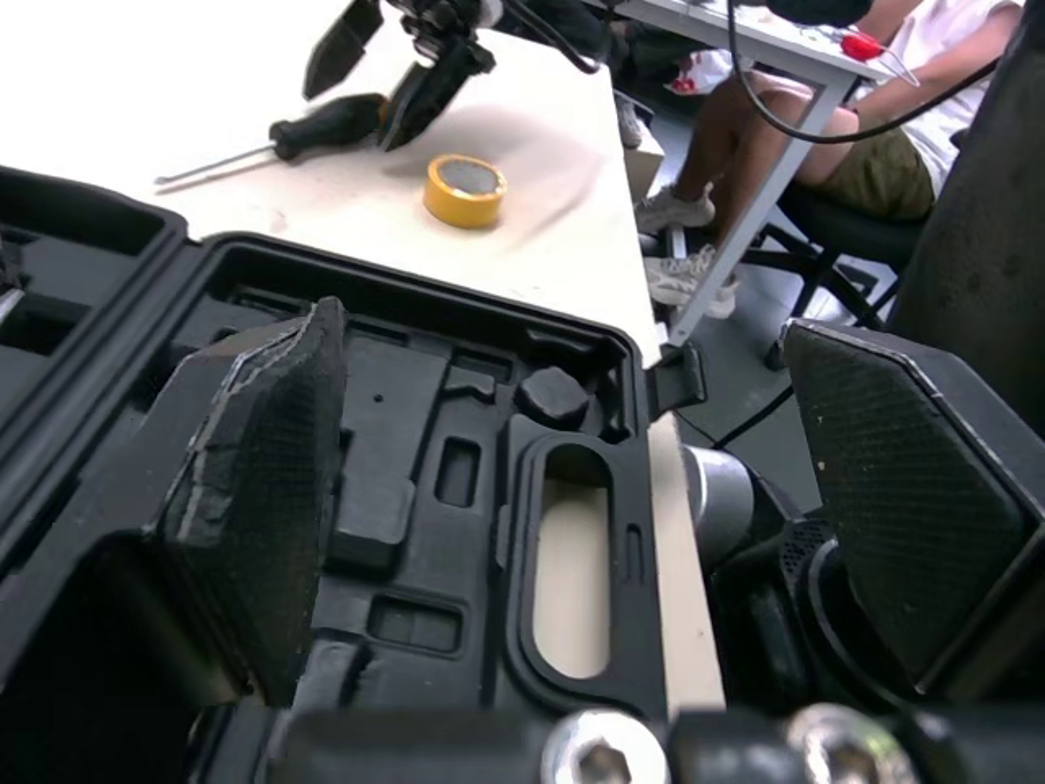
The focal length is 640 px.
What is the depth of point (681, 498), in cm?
26.4
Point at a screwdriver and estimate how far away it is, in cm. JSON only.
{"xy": [350, 118], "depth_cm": 39.6}
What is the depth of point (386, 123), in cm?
40.3
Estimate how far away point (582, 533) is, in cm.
23.5
